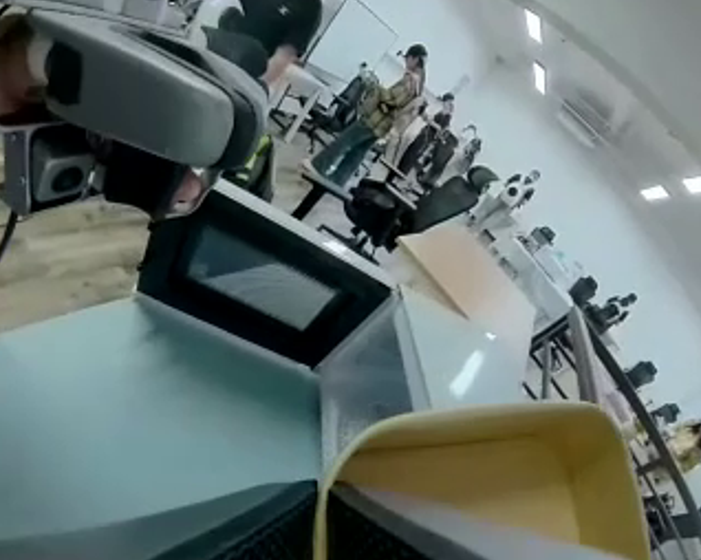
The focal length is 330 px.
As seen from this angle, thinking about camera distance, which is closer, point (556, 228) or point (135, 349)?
point (135, 349)

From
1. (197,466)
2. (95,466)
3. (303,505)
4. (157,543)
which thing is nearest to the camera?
(157,543)

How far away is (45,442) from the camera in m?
0.31

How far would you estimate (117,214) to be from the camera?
178.4 centimetres

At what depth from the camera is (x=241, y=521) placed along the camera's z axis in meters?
0.07

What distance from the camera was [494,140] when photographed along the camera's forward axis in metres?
5.45

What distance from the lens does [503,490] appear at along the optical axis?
13.5 centimetres

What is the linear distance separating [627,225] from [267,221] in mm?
6516

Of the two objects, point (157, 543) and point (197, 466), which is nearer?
point (157, 543)

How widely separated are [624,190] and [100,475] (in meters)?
6.90

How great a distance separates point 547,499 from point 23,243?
211.3 cm

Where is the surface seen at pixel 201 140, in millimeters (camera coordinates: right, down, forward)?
(-49, -49, 105)

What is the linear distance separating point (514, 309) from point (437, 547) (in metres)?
2.24

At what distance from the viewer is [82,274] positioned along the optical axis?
54.22 inches

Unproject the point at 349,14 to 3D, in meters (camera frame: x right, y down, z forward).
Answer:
(0.038, -3.179, 3.531)

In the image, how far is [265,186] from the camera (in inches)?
50.43

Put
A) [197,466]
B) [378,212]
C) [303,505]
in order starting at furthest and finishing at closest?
1. [378,212]
2. [197,466]
3. [303,505]

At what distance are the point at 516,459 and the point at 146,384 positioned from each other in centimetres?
52.3

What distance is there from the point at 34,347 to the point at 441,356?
621mm

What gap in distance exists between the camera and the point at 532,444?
0.478 feet

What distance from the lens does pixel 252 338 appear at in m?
0.61

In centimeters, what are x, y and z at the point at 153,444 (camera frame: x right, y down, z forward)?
(-28.8, 23.5, 40.3)

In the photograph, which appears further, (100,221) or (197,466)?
(100,221)
